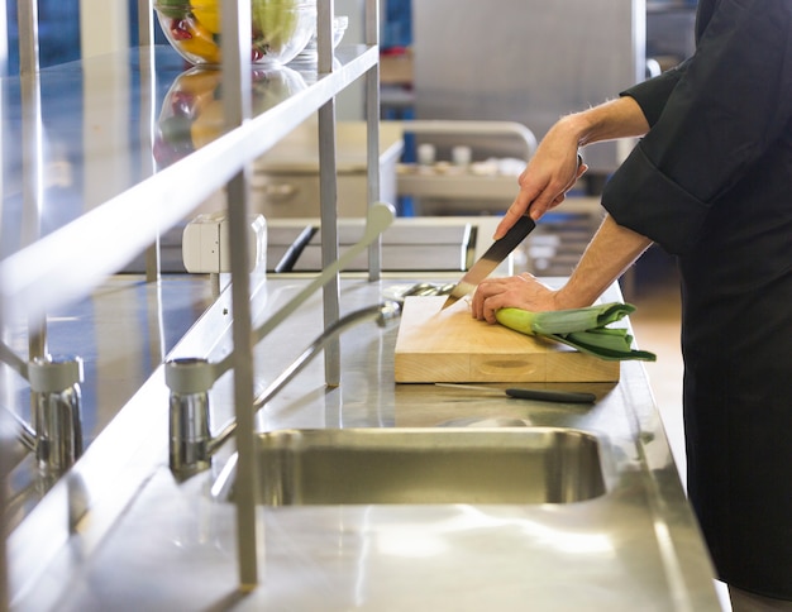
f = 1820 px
Question: Camera-to-faucet near <203, 377> range (metres)? Answer in a sentence.
Answer: The faucet near <203, 377> has a depth from the camera of 1.98m.

Question: Tell me the distance between the camera and the wooden cutting board near <483, 349>. [metres] Answer in a sentence.
Answer: Looking through the camera, the wooden cutting board near <483, 349> is about 2.42m away.

Question: Compute the real length of the knife near <530, 393>. [metres] Tell me briefly.
Answer: The longest visible dimension of the knife near <530, 393> is 0.21m.

